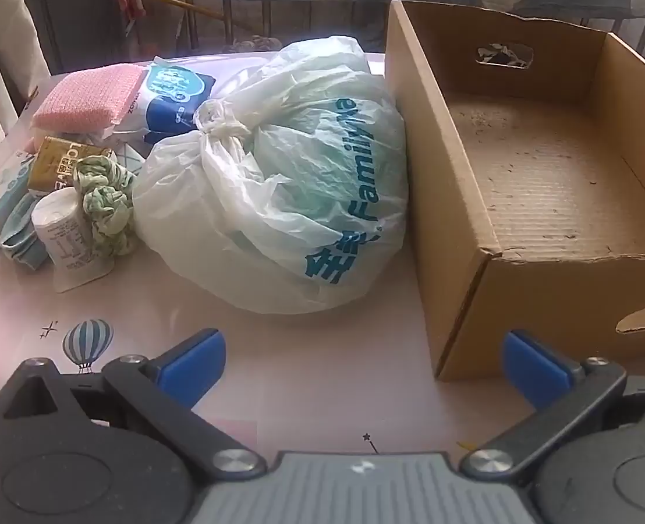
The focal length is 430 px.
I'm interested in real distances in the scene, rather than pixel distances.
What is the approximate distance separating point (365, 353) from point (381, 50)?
55.66 inches

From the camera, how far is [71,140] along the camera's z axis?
351mm

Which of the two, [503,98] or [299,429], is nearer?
[299,429]

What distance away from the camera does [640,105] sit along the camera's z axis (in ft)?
1.176

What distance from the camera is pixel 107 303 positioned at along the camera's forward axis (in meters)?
0.312

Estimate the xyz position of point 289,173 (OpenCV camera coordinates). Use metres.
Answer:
(-0.022, -0.058, 0.284)

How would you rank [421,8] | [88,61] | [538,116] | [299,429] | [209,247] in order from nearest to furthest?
[299,429] → [209,247] → [421,8] → [538,116] → [88,61]

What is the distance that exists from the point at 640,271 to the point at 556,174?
24.8cm

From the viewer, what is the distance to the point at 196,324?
0.979ft

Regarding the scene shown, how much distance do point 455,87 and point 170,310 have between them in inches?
15.98

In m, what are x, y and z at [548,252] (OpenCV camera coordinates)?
(0.188, -0.006, 0.329)

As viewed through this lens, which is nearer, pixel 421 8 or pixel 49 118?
pixel 49 118

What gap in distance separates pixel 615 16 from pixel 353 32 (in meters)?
0.983

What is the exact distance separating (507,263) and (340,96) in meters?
0.208

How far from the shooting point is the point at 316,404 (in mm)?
257

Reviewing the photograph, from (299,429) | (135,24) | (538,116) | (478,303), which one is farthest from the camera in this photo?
(135,24)

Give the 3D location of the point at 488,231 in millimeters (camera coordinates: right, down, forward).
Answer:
(74, -13, 185)

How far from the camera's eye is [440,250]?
0.245 metres

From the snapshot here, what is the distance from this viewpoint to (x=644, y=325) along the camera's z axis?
0.746 ft

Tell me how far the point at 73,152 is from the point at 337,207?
0.810ft

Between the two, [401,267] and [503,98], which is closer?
[401,267]

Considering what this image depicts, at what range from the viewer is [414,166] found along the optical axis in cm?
30.5

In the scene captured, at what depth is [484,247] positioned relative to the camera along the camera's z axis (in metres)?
0.178
